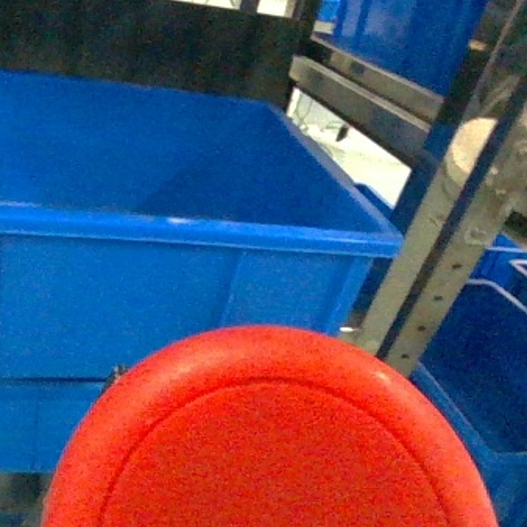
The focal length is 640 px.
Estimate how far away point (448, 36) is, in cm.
77.3
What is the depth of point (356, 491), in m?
0.07
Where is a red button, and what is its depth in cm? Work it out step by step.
Location: (272, 471)
Edge pixels: (58, 465), (474, 465)
Size in the image = 474 - 58 = 416 px
Actual size ≈ 4.7 cm
Depth = focal length × actual size / size in the image = 640 × 4.7 / 416 = 7.2 cm
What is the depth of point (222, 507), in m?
0.07
